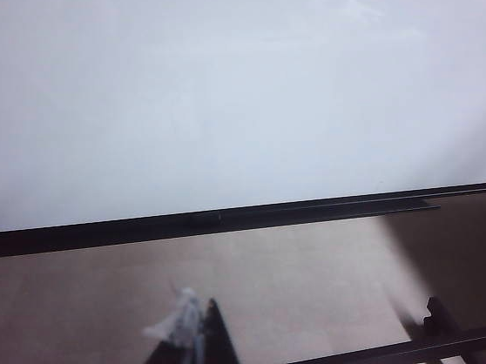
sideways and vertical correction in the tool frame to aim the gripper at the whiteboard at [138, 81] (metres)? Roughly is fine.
0.09 metres left, 0.04 metres down
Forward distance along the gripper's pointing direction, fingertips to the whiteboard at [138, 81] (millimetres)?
302 millimetres
